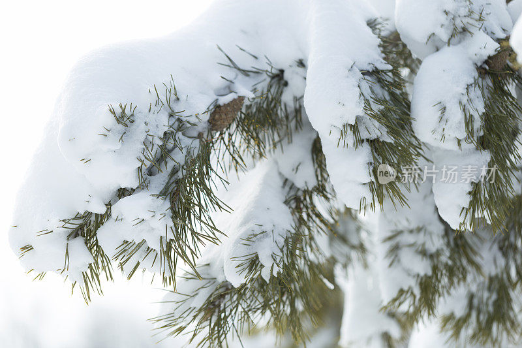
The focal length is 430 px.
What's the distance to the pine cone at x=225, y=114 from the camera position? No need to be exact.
About 43 centimetres.
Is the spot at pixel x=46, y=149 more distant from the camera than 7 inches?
Yes.
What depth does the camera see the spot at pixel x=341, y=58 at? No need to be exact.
About 39 centimetres.
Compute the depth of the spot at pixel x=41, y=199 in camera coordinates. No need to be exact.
About 35 centimetres.
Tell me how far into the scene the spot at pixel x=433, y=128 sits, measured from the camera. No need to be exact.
About 39 centimetres.
